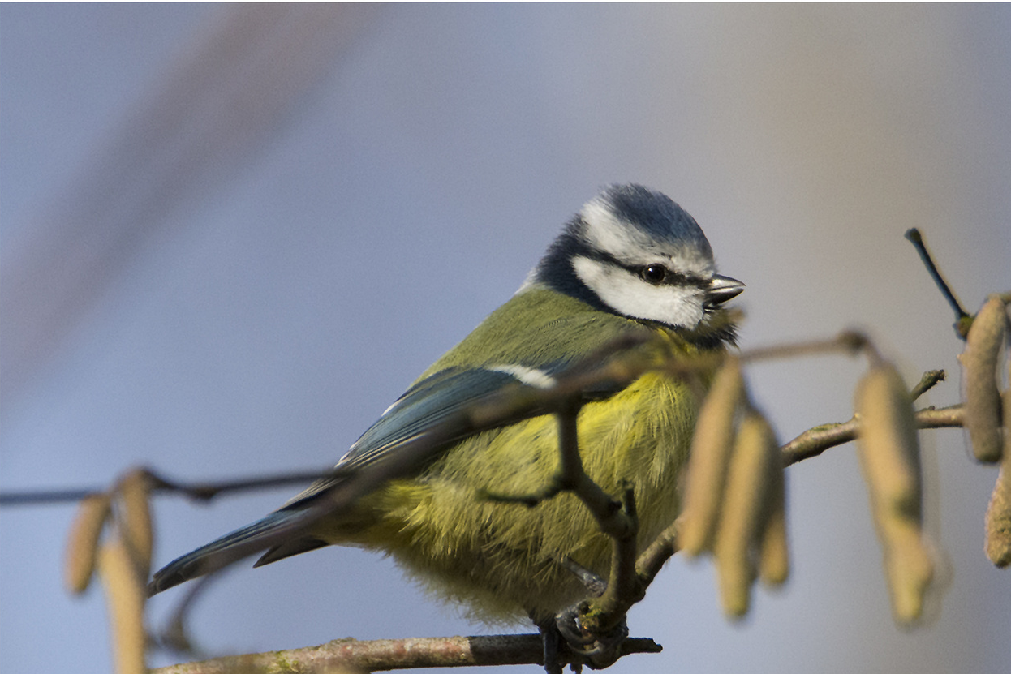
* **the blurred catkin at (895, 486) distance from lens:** 281 mm
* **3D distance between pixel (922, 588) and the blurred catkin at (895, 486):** 16 mm
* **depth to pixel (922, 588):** 280 mm
